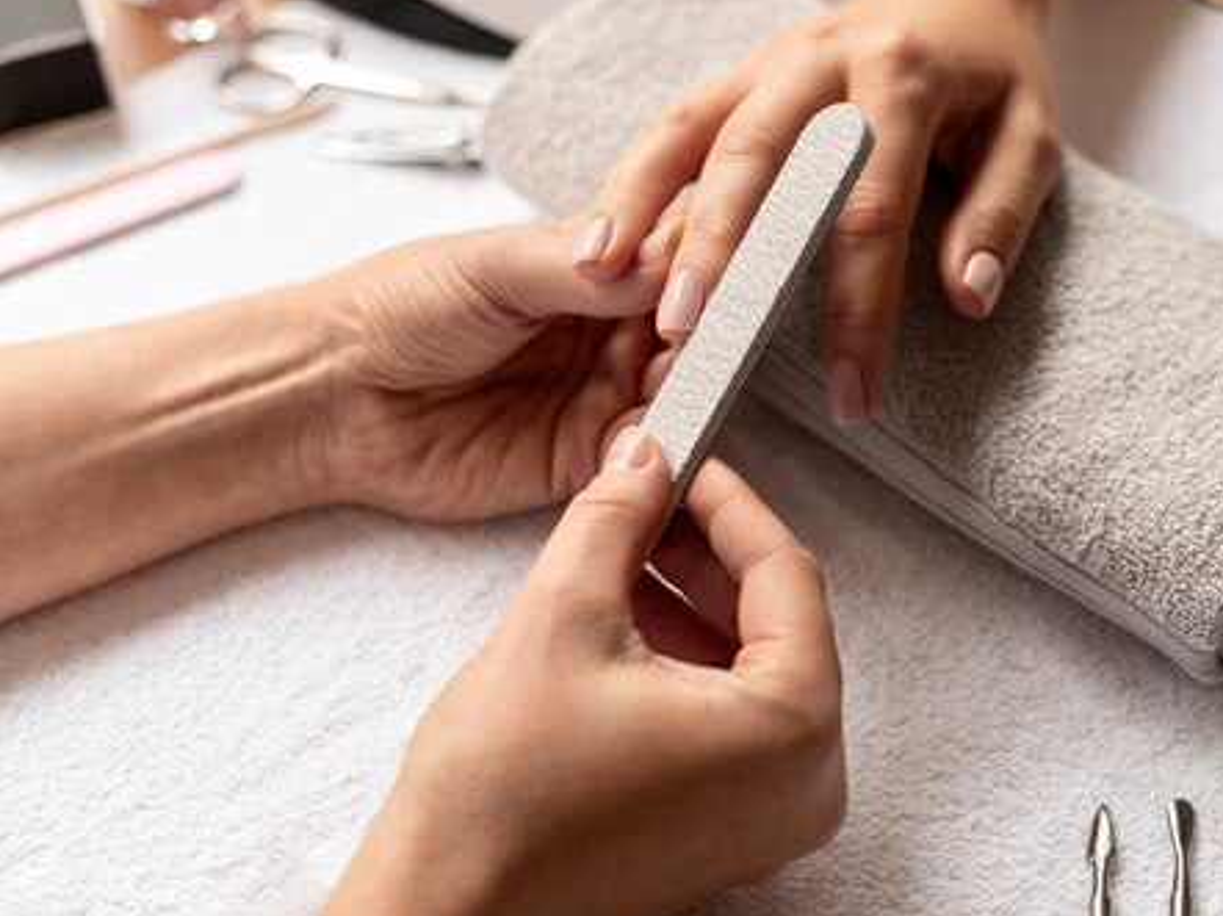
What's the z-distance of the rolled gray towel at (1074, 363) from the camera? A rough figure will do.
~0.87 m
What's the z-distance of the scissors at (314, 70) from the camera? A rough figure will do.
~1.09 m
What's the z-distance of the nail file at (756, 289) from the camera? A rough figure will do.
~0.80 m
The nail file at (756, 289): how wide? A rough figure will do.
~0.02 m
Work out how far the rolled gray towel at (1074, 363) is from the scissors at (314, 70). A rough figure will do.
~0.36 m
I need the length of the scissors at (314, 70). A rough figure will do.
~0.10 m
